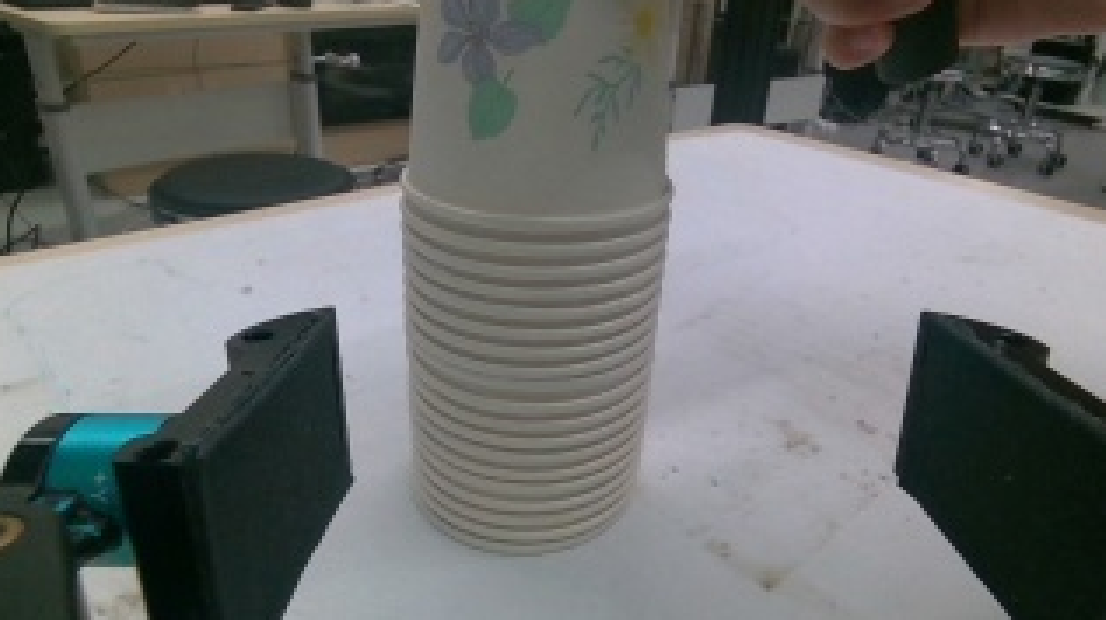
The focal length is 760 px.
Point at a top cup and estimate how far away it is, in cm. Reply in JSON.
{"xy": [544, 33], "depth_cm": 16.0}
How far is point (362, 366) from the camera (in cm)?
30.9
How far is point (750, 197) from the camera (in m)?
0.534
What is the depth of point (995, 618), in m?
0.208
